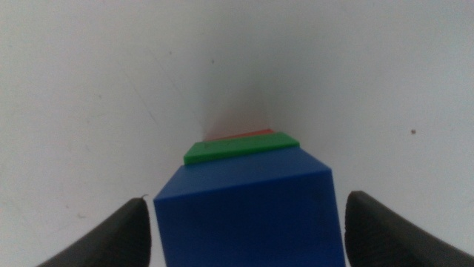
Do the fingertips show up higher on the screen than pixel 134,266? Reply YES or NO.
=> YES
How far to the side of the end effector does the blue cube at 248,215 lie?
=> 1 millimetre to the left
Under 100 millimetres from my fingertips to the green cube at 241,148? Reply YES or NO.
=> YES
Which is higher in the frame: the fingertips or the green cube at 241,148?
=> The green cube at 241,148
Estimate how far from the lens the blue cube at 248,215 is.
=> Approximately 118 millimetres
